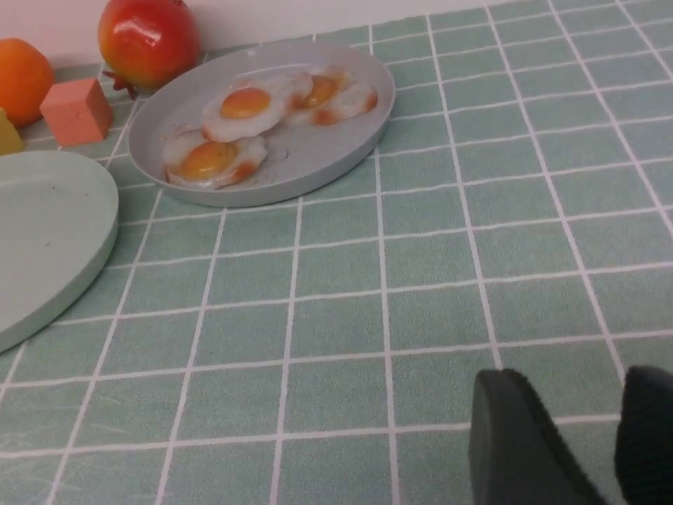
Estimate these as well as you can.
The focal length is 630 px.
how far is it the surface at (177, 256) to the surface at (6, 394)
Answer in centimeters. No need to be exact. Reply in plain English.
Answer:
Taking depth into account, the surface at (177, 256) and the surface at (6, 394) are 12 cm apart.
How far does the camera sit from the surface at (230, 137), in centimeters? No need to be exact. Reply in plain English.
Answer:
The surface at (230, 137) lies at roughly 43 cm from the camera.
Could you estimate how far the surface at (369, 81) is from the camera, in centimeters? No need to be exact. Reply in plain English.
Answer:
The camera is separated from the surface at (369, 81) by 46 cm.
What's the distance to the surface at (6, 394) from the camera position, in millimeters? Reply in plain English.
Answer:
Seen from the camera, the surface at (6, 394) lies at a depth of 318 mm.
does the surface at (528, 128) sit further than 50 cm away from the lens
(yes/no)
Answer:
No
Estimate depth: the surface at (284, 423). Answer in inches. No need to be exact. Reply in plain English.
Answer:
In camera coordinates, the surface at (284, 423) has a depth of 11 in.
